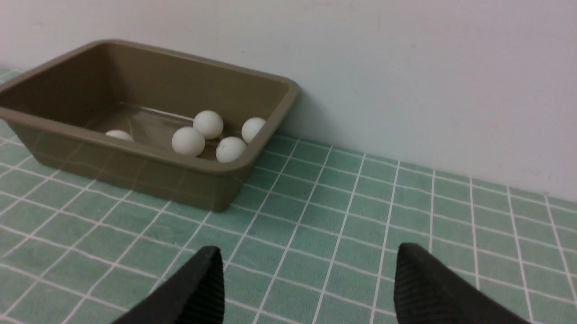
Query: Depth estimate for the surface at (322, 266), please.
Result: 41.0 centimetres.
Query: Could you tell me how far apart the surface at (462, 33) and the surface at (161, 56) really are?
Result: 38.6 centimetres.
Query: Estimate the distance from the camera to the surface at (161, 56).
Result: 56.4 centimetres.
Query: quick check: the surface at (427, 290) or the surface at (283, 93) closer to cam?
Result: The surface at (427, 290).
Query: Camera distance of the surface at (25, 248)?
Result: 38.9 centimetres.
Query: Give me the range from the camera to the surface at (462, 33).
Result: 46.3 centimetres.
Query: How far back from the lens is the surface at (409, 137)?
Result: 55.6 centimetres.
